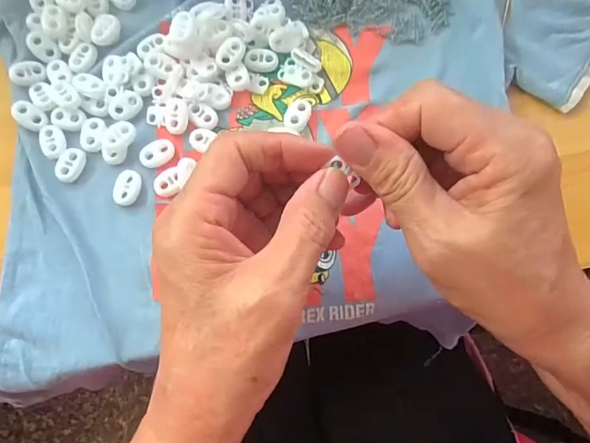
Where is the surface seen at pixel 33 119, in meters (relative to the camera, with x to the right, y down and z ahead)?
(-0.168, -0.066, 0.258)

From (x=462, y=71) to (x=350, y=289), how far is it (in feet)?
0.54

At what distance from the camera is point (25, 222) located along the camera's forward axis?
24.8 centimetres

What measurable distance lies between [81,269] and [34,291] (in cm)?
3.3

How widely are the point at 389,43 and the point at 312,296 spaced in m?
0.18

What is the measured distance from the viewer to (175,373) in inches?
6.15

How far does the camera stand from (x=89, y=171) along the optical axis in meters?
0.26

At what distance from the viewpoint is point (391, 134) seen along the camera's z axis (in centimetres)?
17.1

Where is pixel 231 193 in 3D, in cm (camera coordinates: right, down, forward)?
(-2.6, -1.2, 17.1)

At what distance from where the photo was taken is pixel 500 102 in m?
0.27

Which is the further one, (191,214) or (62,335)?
(62,335)

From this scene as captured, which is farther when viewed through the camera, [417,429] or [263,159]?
[417,429]

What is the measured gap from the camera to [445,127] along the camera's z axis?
0.16 m

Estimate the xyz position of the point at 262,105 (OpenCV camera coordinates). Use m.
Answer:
(-0.022, -0.078, 0.280)

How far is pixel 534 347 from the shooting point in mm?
179

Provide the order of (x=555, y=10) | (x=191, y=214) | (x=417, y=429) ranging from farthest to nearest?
(x=417, y=429) → (x=555, y=10) → (x=191, y=214)

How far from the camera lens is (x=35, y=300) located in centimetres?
24.2

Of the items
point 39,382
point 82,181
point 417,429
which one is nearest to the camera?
point 39,382

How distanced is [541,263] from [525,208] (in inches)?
0.87

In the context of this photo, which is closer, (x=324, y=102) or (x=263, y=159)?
(x=263, y=159)

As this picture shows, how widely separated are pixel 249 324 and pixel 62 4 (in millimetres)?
260

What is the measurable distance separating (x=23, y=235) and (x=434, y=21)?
30.7 centimetres

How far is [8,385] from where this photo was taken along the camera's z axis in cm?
23.0
